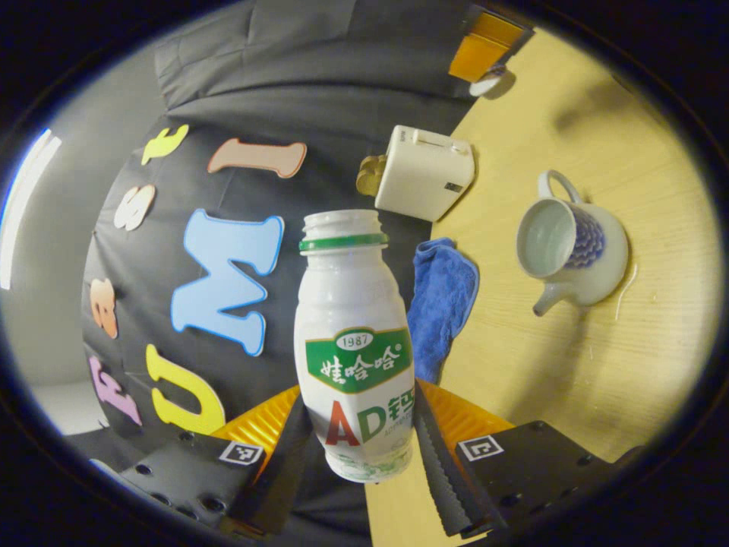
Input: the depth at the spot at <252, 307>, in centimetres?
Output: Its depth is about 57.0 centimeters.
Input: the depth at the spot at <470, 430>, in centimetres?
Output: Its depth is about 7.5 centimeters.
Input: the depth at the spot at <404, 376>, in centimetres?
Output: Its depth is about 10.3 centimeters.
Input: the depth at the spot at <509, 392>, in centimetres?
Output: Its depth is about 20.1 centimeters.
Input: the depth at the spot at <428, 425>, in centimetres?
Output: Its depth is about 8.6 centimeters.
Input: the depth at the spot at <228, 266>, in centimetres?
Output: Its depth is about 57.2 centimeters.
Input: What's the range from the camera to the spot at <537, 333>, in centimetres?
Output: Approximately 19.5 centimeters.
Input: Measure the spot at <404, 376> to the spot at <537, 333>, straight line. Use centimetres.
Output: Best guess: 18.4 centimeters.
